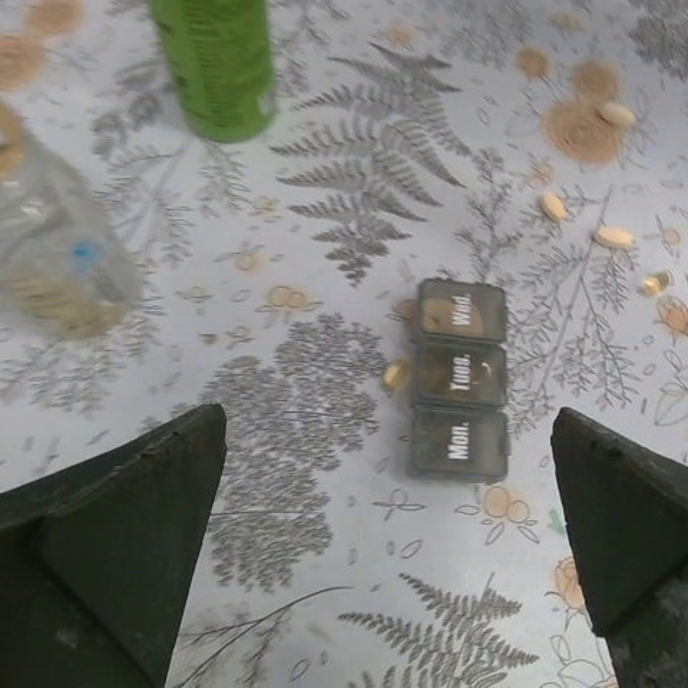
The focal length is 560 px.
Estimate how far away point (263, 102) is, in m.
0.276
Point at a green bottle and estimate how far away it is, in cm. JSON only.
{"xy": [212, 39], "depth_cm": 23.0}
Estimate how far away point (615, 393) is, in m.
0.259
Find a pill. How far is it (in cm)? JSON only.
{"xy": [614, 113], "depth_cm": 31.7}
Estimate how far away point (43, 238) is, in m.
0.182
